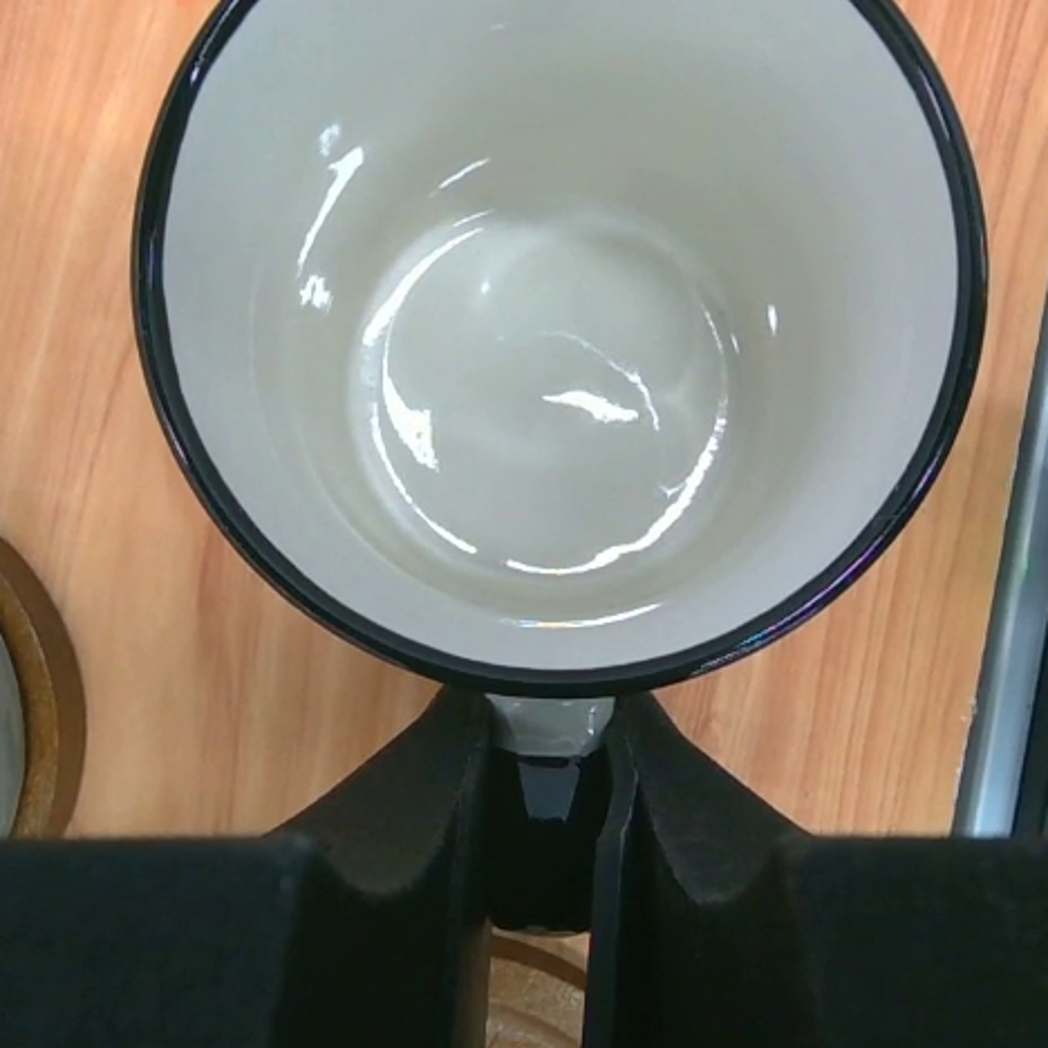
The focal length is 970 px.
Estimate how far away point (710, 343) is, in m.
0.129
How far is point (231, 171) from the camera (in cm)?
10.5
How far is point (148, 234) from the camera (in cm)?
10.0
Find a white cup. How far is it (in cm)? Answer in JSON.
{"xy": [558, 245], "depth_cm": 12.8}
